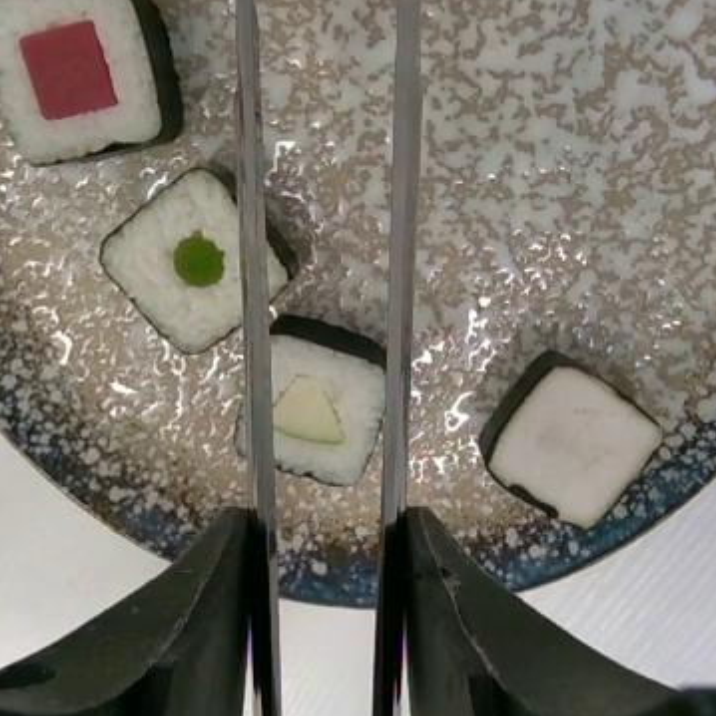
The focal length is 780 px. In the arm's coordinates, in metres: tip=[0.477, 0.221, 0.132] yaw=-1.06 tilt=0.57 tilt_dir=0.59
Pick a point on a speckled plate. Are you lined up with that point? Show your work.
Speckled plate: pixel (665, 106)
Where the gripper would land: (345, 401)
Gap right in the picture ≈ 0.086 m
Gap up in the picture ≈ 0.081 m
Picture right, in the arm's axes = (cos(yaw), sin(yaw)) = (cos(-1.06), sin(-1.06)) = (0.489, -0.872)
Picture up, in the arm's axes = (-sin(yaw), cos(yaw)) = (0.872, 0.489)
Move = gap right × picture right + gap up × picture up = 0.086 × (0.489, -0.872) + 0.081 × (0.872, 0.489) = (0.113, -0.035) m
Goal = tip + move = (0.477, 0.221) + (0.113, -0.035) = (0.590, 0.186) m
Length of the move = √(0.113² + (-0.035)²) = 0.118 m
Lined up (within 0.02 m)? 0.118 ≥ 0.02, so no
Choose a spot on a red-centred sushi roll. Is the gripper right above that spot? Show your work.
Red-centred sushi roll: pixel (76, 48)
Where the gripper would land: (345, 401)
Gap right in the picture ≈ -0.068 m
Gap up in the picture ≈ 0.092 m
Picture right, in the arm's axes = (cos(yaw), sin(yaw)) = (cos(-1.06), sin(-1.06)) = (0.489, -0.872)
Picture up, in the arm's axes = (-sin(yaw), cos(yaw)) = (0.872, 0.489)
Move = gap right × picture right + gap up × picture up = -0.068 × (0.489, -0.872) + 0.092 × (0.872, 0.489) = (0.047, 0.104) m
Goal = tip + move = (0.477, 0.221) + (0.047, 0.104) = (0.524, 0.325) m
Length of the move = √(0.047² + 0.104²) = 0.114 m
Lined up (within 0.02 m)? 0.114 ≥ 0.02, so no
